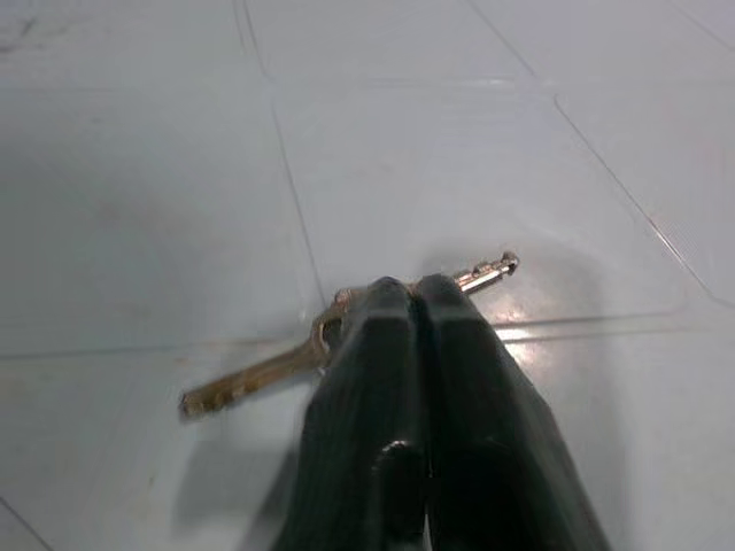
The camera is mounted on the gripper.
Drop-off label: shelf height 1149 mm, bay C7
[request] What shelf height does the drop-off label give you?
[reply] 1149 mm
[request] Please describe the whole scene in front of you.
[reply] I see a pale, shiny surface divided by thin dark lines like tile joints. A slim metal object, brownish at one end and shinier at the other, lies across it at a slant. My two dark fingers reach in from the bottom and cover the object's middle.
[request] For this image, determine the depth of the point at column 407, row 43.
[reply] 204mm
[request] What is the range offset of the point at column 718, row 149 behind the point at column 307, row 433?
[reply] 105mm
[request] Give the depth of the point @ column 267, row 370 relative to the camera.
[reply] 106mm
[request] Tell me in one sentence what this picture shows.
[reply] My dark gripper fingers are over a thin, brassy metal object lying on a pale tiled surface.
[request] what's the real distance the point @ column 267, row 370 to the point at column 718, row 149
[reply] 181mm
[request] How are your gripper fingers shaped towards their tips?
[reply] Tapered, with rounded tips
